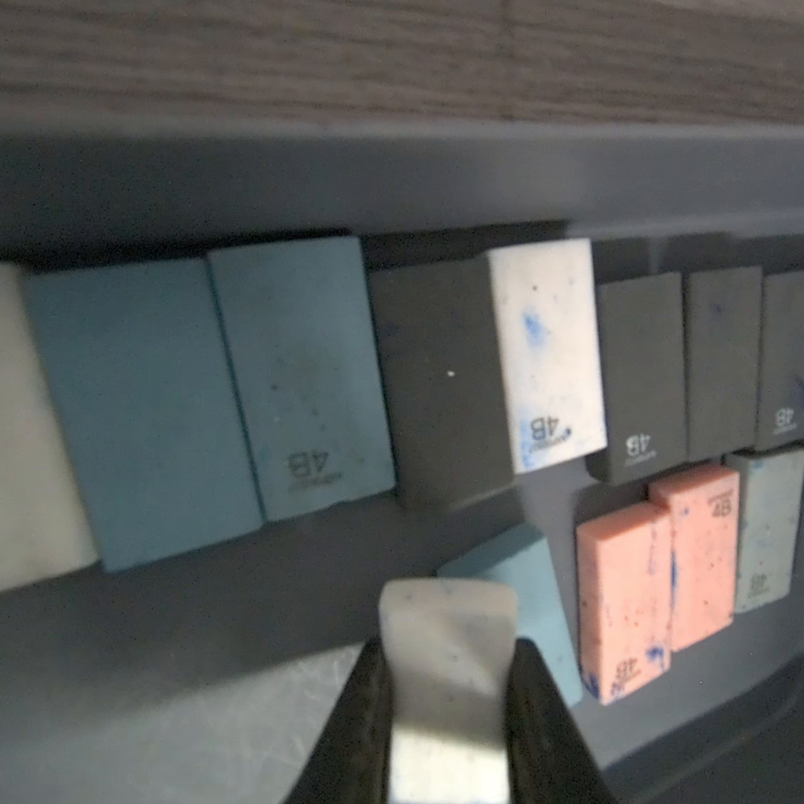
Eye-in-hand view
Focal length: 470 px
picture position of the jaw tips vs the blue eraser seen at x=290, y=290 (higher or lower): lower
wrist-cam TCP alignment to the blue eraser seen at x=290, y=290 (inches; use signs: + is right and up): (-1, 3)
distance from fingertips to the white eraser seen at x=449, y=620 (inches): 1
